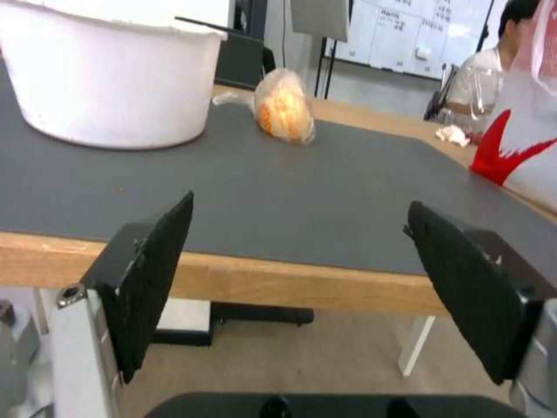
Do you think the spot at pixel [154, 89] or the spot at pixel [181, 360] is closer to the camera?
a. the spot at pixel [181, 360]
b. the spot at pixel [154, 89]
b.
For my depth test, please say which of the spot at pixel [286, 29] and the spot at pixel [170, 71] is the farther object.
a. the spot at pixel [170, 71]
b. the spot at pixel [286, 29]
b.
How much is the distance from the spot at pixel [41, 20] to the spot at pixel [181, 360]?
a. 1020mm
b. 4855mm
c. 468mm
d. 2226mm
a.
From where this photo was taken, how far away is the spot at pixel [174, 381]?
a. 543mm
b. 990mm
b.
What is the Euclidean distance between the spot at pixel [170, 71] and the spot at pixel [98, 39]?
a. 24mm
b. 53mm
b.
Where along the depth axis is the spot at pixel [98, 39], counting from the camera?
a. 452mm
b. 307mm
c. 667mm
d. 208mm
d.
